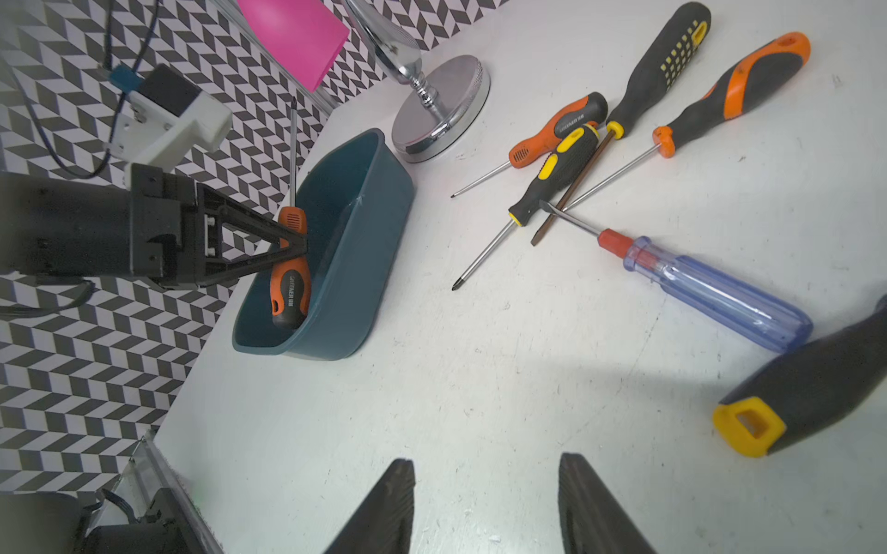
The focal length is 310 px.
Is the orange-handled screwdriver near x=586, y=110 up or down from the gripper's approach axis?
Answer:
up
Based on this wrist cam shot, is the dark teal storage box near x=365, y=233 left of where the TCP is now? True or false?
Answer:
true
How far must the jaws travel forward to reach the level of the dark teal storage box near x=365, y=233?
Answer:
21.4 cm
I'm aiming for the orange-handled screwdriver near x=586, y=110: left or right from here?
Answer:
right
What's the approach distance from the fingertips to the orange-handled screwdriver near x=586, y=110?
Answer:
19.8 cm
